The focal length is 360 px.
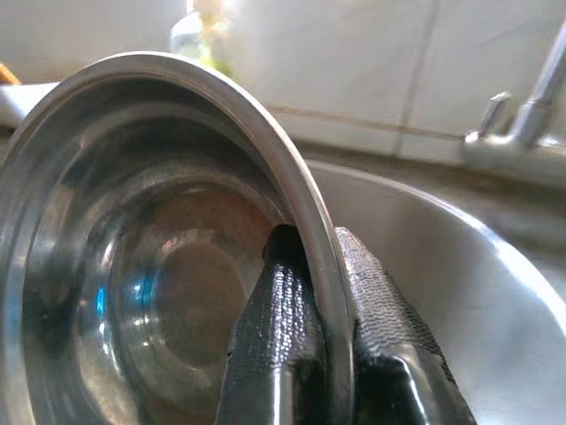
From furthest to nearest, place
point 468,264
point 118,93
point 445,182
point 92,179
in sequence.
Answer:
point 445,182 > point 468,264 > point 92,179 > point 118,93

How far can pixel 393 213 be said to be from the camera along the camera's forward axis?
0.379 m

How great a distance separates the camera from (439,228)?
1.148 feet

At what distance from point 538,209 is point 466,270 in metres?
0.107

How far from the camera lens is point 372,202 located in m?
0.389

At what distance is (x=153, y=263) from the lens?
149 mm

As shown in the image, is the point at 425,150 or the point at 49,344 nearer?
the point at 49,344

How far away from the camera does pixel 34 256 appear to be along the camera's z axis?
0.137 m

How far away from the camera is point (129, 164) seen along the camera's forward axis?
0.441ft

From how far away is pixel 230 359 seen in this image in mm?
61

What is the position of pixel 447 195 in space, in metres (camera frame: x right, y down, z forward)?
(0.167, -0.013, 0.367)

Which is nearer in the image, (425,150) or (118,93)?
(118,93)

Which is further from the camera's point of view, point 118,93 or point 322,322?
point 118,93

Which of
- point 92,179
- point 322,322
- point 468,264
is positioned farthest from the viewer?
point 468,264

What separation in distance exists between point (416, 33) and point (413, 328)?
0.378 meters

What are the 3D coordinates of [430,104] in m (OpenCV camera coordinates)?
(0.160, -0.114, 0.394)

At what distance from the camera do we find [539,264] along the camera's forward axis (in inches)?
11.35

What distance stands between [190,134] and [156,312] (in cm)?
7.7

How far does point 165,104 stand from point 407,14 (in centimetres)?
33.7

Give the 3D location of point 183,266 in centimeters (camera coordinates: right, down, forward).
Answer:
(-4.0, 2.4, 14.3)

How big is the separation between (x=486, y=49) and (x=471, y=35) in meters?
0.020

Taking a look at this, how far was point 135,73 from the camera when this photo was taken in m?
0.089

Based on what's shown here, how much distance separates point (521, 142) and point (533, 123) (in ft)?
0.051
